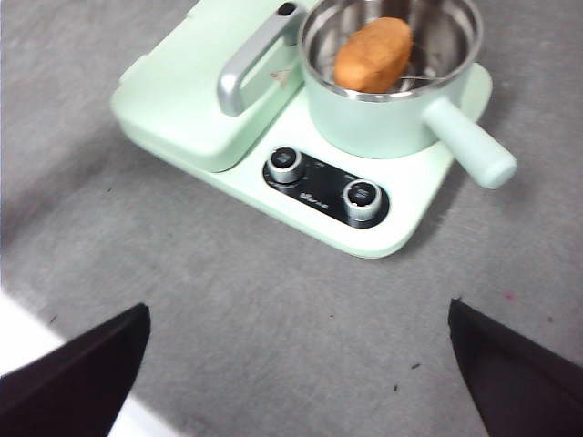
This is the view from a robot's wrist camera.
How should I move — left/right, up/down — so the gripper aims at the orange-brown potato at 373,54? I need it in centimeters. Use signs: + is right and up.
(6.3, 7.5)
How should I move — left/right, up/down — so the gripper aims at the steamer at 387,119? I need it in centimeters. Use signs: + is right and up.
(7.5, 2.3)
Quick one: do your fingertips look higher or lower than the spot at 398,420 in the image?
higher
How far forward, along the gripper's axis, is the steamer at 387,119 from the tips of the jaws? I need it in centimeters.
25.3
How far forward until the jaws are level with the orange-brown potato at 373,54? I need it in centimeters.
27.7
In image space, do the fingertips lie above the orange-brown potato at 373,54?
no
